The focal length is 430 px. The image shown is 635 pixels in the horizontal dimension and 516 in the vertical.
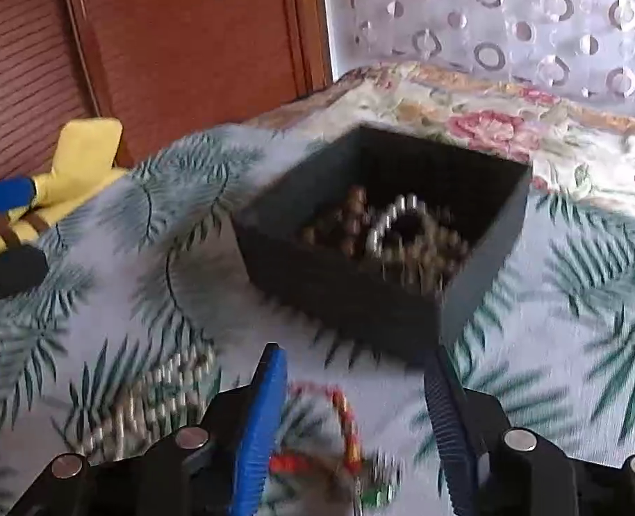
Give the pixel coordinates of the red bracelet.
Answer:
(337, 433)

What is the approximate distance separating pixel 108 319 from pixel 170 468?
22.6 cm

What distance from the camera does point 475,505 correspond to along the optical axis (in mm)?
62

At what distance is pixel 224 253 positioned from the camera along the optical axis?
0.297 metres

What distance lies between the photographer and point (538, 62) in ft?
5.389

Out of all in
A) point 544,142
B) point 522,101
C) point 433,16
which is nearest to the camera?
point 544,142

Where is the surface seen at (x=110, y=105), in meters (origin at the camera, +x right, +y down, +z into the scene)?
(-0.473, -0.338, 0.839)

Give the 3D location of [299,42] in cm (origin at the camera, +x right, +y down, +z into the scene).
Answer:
(-7.0, -71.1, 129.2)

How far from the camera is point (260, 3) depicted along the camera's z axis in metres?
1.101

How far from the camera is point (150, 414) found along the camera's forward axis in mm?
200

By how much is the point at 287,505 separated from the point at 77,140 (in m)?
0.617

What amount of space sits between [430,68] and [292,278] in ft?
4.331

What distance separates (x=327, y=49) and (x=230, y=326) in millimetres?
2322

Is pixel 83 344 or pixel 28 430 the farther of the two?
pixel 83 344

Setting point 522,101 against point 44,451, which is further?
point 522,101

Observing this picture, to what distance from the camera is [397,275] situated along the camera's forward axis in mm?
237

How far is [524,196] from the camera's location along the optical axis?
22.6 centimetres

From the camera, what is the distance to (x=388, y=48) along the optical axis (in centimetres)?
205.6
